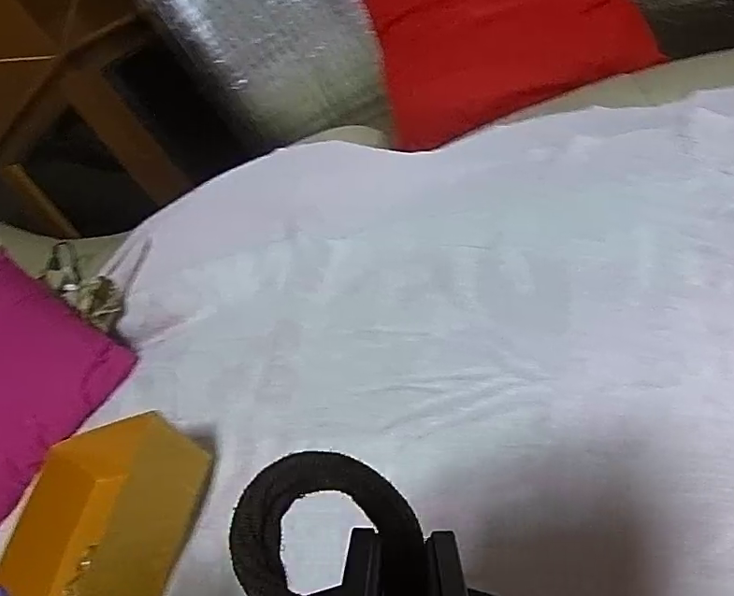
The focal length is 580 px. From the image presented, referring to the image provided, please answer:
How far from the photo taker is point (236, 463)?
0.406 m

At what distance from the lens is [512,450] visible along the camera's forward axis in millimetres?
273

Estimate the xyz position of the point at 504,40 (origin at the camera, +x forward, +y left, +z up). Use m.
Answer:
(0.738, -0.185, 0.369)

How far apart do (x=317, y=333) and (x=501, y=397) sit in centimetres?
21.1

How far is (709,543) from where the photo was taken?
0.185 meters

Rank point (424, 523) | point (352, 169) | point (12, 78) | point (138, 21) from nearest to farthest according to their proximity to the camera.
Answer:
point (424, 523) → point (352, 169) → point (12, 78) → point (138, 21)

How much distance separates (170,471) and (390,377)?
175 mm

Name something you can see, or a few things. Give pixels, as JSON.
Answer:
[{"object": "band", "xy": [264, 539]}, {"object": "box", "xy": [104, 512]}]

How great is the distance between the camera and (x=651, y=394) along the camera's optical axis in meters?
0.254

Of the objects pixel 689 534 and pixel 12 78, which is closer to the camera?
pixel 689 534

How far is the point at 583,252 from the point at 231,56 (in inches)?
37.93

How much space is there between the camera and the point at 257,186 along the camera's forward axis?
776mm

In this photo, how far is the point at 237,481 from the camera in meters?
0.389

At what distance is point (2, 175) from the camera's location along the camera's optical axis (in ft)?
3.752

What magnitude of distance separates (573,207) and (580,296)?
108mm

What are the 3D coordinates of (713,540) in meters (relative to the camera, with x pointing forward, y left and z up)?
(0.184, -0.139, -0.092)

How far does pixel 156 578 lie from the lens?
34.3 centimetres

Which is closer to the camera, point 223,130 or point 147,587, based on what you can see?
point 147,587
